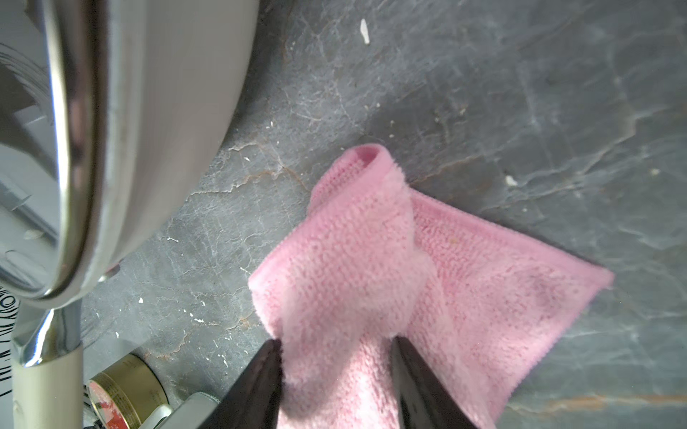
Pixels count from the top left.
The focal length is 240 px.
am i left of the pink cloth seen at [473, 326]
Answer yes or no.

yes

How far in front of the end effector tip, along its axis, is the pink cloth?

1.1cm

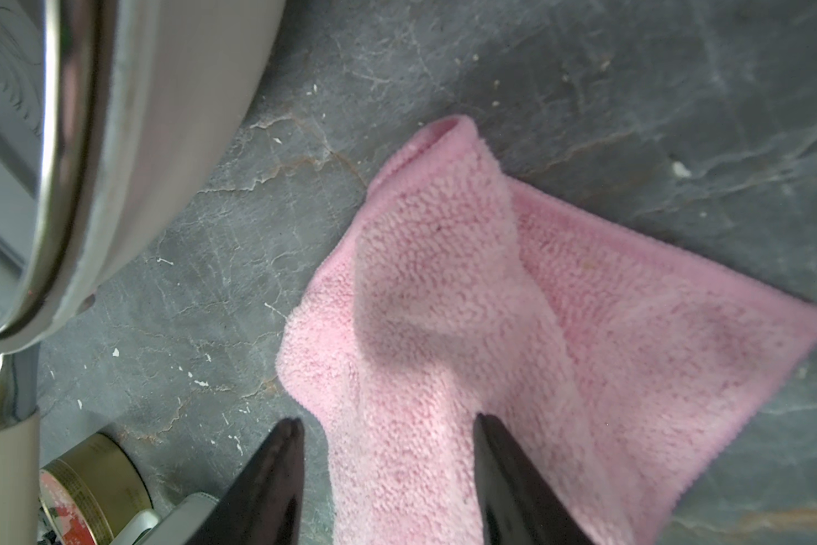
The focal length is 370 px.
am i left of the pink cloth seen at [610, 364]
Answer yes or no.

yes

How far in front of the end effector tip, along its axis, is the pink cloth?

1.7cm

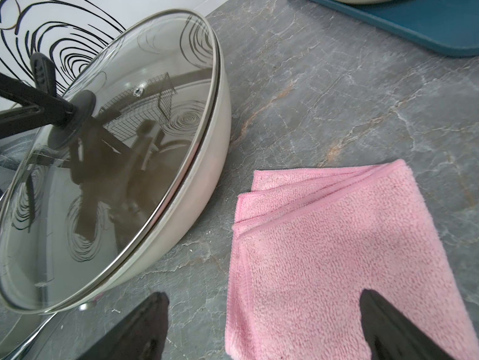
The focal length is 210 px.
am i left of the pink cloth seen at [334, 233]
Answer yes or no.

yes

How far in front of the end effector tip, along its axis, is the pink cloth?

6.7cm

